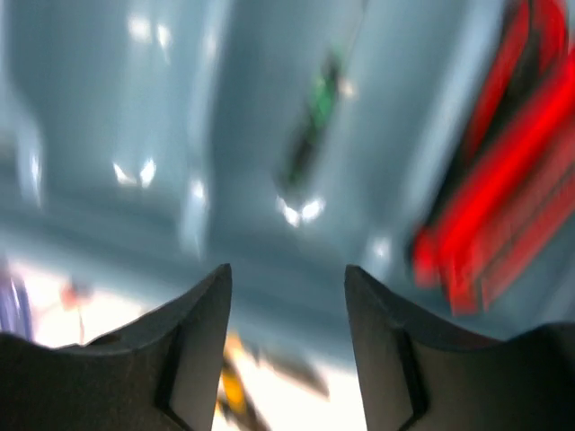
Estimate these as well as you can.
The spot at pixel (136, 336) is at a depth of 3.0 inches.
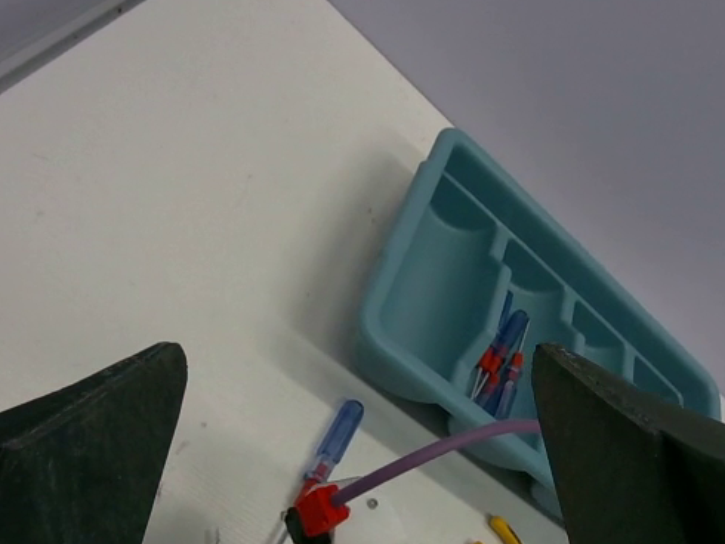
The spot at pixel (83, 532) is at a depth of 3.9 inches.
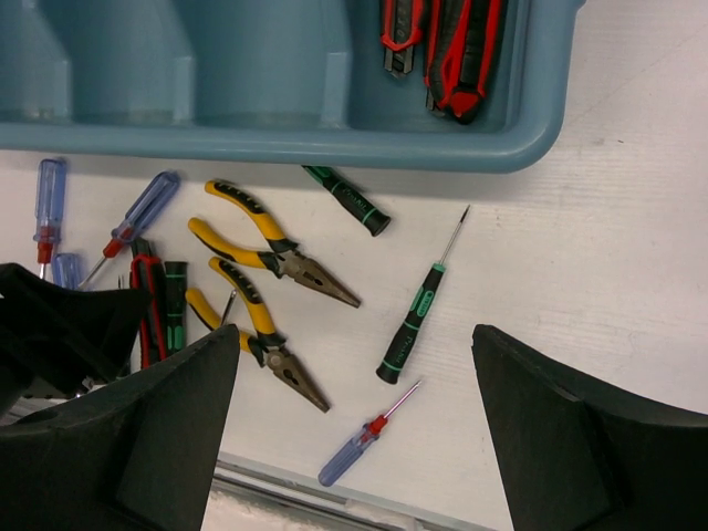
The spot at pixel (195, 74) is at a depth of 12.4 inches.
